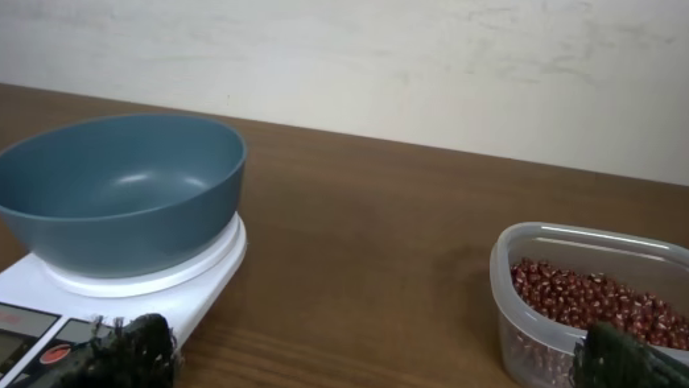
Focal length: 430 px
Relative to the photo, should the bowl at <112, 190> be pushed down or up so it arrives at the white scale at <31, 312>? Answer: Down
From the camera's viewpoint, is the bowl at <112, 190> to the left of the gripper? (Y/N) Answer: Y
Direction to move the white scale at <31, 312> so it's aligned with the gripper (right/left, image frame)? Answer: Right
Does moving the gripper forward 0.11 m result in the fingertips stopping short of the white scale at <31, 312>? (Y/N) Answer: Y
